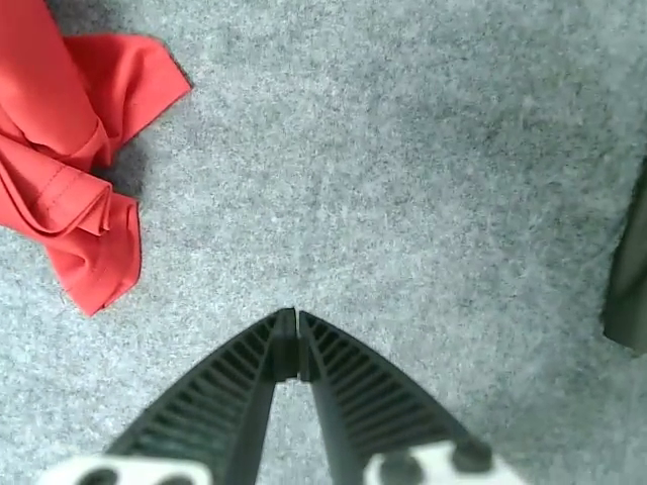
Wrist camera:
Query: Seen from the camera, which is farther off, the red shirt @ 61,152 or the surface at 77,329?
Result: the surface at 77,329
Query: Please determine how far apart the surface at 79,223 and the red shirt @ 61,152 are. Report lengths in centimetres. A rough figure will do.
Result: around 3 centimetres
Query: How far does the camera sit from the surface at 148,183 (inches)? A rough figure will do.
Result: around 9 inches
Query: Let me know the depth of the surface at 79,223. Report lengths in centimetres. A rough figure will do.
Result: around 20 centimetres
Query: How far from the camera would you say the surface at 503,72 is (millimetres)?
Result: around 219 millimetres
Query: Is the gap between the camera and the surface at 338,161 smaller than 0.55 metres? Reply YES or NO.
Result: YES
